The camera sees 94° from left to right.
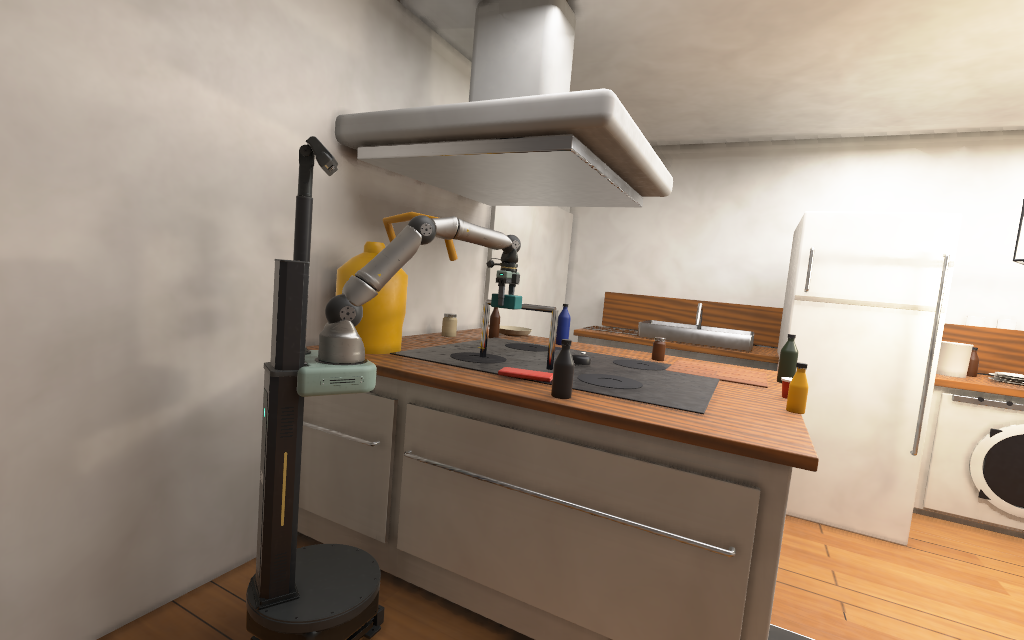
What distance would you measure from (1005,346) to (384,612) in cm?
433.5

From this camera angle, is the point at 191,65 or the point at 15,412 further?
the point at 191,65

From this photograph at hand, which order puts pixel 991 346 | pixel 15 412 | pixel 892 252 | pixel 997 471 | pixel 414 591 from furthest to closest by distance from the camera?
pixel 991 346 → pixel 997 471 → pixel 892 252 → pixel 414 591 → pixel 15 412

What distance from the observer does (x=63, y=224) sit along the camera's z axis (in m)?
1.386

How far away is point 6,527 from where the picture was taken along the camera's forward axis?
135.3cm

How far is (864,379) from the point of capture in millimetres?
2744

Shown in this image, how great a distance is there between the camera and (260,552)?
1.478 m

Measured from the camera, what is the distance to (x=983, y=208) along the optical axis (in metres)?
3.484

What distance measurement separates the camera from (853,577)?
234.2 cm

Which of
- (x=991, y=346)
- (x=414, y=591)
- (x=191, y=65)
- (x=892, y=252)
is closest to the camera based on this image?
(x=191, y=65)

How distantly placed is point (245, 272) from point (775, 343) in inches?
153.42

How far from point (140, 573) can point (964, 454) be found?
4.333m

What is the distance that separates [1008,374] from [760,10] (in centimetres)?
289.2

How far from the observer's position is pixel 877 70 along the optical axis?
2724 millimetres

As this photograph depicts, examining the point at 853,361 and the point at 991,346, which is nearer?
the point at 853,361

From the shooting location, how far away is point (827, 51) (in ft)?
8.424

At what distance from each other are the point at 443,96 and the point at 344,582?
8.361ft

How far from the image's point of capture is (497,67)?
7.576 feet

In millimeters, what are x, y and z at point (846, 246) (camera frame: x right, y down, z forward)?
(1919, -422, 2758)

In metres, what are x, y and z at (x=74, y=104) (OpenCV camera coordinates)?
(-1.252, -0.617, 1.376)

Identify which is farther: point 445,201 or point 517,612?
point 445,201

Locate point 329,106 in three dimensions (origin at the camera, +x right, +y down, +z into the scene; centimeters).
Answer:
(-81.7, -95.6, 215.3)

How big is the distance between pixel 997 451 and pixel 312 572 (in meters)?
3.841
